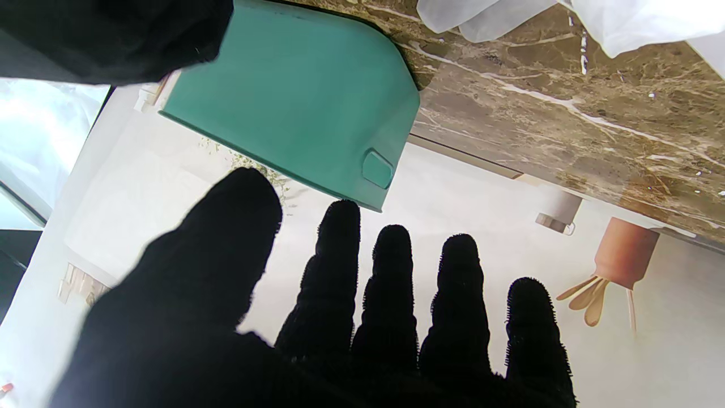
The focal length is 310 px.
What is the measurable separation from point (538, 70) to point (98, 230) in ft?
3.765

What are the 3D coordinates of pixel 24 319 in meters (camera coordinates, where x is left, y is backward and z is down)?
(1.058, -0.935, 0.340)

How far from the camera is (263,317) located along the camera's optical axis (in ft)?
2.313

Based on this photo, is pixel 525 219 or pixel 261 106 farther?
pixel 525 219

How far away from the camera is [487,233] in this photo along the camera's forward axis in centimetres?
57.1

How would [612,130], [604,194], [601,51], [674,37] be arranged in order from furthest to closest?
[604,194], [612,130], [601,51], [674,37]

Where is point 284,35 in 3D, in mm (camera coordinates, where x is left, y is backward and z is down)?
(76, -281, -159)

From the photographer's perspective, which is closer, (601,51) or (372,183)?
(601,51)

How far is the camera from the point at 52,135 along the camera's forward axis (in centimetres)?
162.1

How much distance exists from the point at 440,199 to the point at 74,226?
3.588 ft

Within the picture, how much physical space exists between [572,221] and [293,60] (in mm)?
513

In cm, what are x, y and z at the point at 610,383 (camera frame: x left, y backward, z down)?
(-37.8, -47.4, 27.1)

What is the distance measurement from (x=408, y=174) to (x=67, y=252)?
1.055 m

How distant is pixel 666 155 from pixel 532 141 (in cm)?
12.1

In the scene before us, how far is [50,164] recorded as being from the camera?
159.4cm

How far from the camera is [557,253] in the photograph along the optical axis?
0.530m

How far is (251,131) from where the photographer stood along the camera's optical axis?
27.0 centimetres

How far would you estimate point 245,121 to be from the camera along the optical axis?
0.275 m

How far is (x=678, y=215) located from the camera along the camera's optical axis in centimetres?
38.2

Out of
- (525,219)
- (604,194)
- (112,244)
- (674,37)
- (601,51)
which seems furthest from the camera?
(112,244)

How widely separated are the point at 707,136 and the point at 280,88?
32.7cm

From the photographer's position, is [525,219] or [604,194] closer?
[604,194]

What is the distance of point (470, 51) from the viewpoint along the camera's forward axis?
0.795 feet
